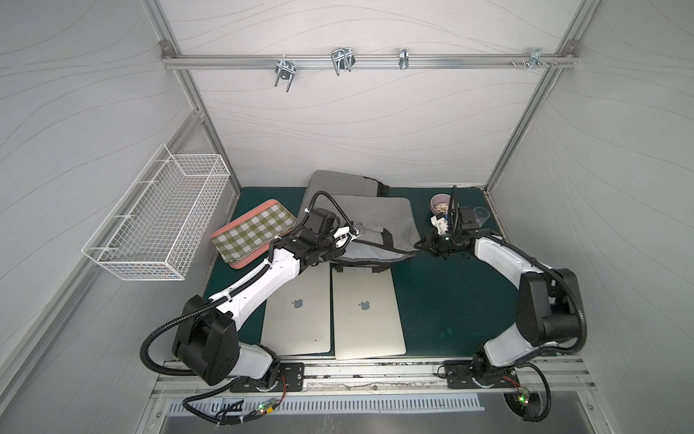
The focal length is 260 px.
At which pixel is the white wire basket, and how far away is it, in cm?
(155, 230), 69.7 cm
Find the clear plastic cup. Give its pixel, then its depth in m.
(480, 213), 1.097 m
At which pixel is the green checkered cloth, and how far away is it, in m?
(236, 242), 1.041 m
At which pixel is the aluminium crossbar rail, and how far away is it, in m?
(167, 62), 0.783 m
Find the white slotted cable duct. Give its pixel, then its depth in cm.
(323, 405), 71.8 cm
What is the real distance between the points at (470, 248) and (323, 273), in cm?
50.9
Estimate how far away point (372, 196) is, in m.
1.134
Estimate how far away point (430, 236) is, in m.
0.818
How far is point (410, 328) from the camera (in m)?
0.840
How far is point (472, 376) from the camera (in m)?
0.748
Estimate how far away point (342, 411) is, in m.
0.708
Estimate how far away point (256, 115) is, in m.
0.986
